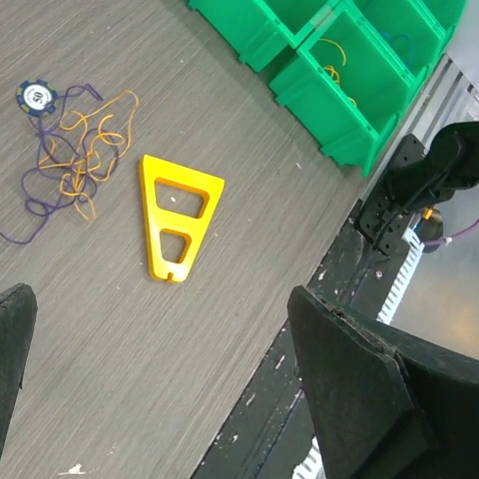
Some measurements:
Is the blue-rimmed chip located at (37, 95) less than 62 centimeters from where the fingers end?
yes

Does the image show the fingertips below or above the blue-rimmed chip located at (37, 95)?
below

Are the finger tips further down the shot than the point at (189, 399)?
no

